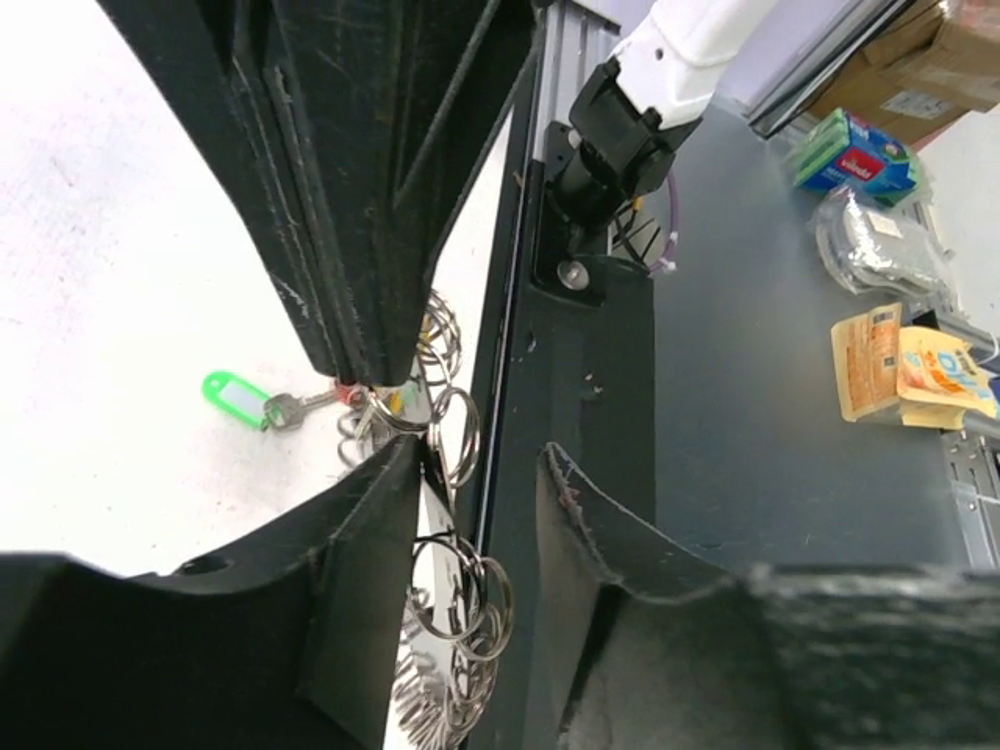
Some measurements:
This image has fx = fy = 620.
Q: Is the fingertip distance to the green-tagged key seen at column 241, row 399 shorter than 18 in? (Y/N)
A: Y
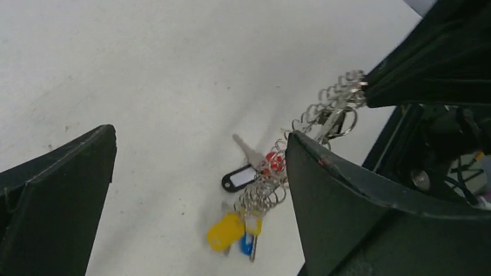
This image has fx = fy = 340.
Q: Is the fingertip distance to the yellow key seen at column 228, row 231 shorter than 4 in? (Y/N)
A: N
